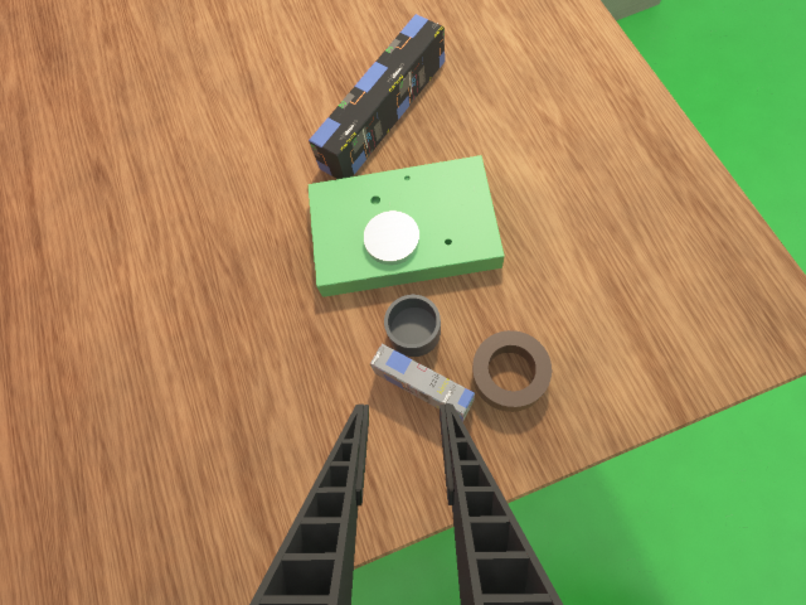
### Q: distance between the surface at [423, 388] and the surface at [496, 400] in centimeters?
4.9

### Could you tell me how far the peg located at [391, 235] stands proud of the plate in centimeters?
0.8

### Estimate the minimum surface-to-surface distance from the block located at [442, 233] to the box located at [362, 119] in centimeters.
0.7

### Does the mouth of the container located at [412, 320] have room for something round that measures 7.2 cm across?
no

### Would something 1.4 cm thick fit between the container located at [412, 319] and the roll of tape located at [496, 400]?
yes

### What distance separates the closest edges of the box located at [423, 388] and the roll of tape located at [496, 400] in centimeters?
0.6

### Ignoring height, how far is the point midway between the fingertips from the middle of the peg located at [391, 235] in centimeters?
16.5

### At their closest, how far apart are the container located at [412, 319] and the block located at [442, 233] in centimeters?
1.9

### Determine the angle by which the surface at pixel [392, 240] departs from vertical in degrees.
90

